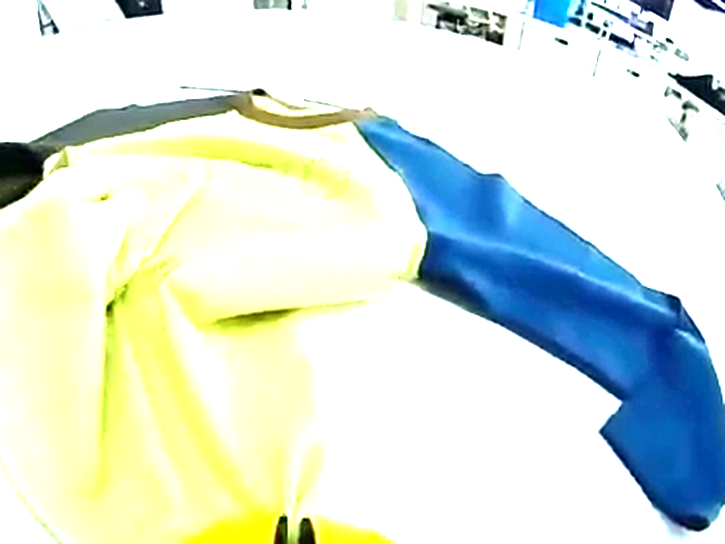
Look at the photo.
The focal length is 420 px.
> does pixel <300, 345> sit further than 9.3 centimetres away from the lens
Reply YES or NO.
YES
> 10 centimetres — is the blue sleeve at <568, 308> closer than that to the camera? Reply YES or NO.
NO
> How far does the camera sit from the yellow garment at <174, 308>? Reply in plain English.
Maybe 16.2 centimetres.
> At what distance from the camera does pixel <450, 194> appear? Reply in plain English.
Roughly 28.9 centimetres.
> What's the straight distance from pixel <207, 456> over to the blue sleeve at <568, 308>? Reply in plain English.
~20.3 centimetres
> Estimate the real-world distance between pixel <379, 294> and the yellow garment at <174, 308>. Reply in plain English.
It comes to 10.2 centimetres.
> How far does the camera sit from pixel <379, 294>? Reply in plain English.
Its depth is about 21.4 centimetres.
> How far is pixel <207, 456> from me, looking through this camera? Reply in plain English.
It's roughly 12.4 centimetres from the lens.
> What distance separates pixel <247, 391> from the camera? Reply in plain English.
14.5 centimetres from the camera.
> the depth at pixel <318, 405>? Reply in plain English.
Depth: 14.9 centimetres.
